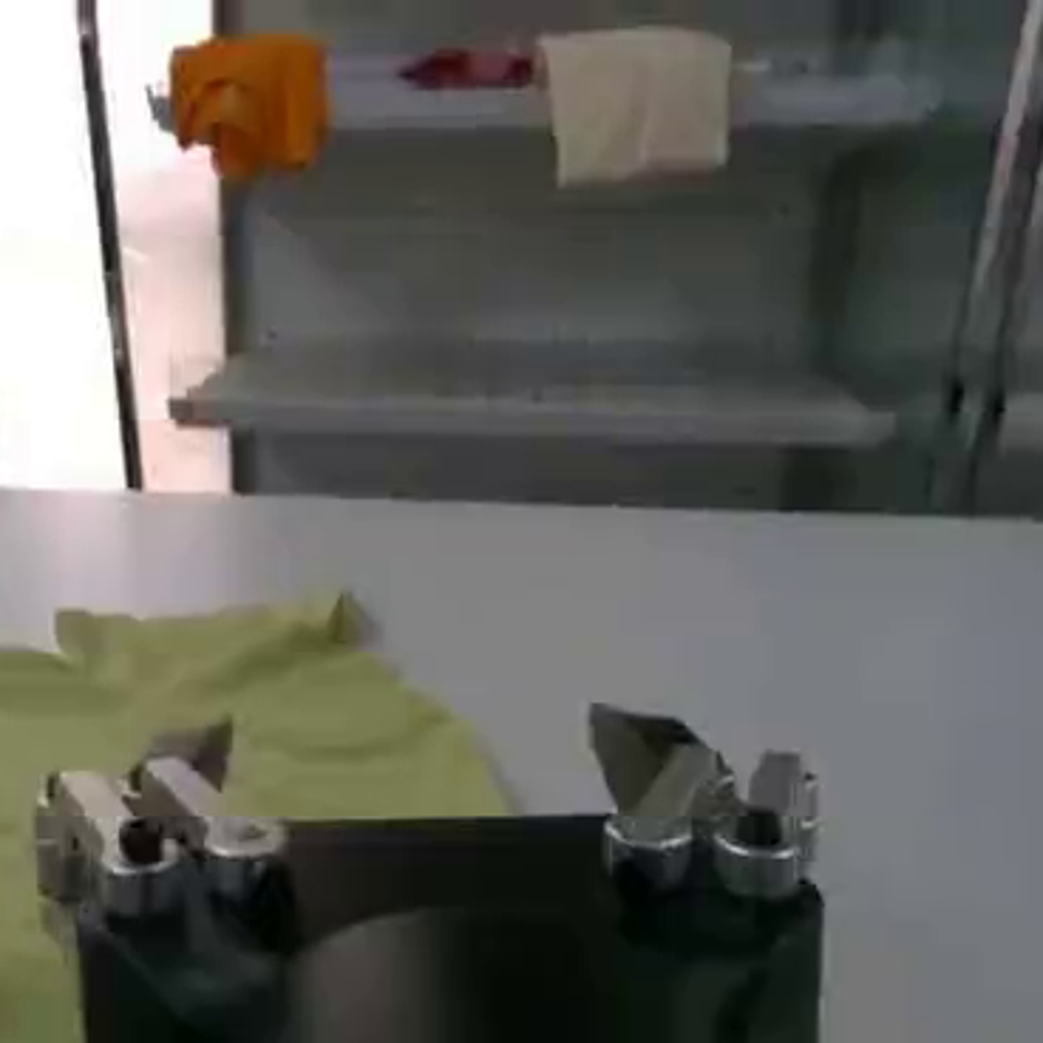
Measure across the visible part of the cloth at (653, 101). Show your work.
Physical size ~ 19.1 cm
Edge pixels: (551, 111), (726, 94)
Apparent size = sqrt((726 - 551)**2 + (111 - 94)**2) = 176 px
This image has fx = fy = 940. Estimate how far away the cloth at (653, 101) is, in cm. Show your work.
Distance = focal length * physical size / apparent size = 940 * 19.1 / 176 = 102.0 cm
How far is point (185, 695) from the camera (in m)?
0.419
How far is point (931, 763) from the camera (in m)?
0.366
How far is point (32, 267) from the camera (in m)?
1.818
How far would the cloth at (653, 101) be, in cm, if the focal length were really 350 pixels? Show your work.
Distance = focal length * physical size / apparent size = 350 * 19.1 / 176 = 38.0 cm
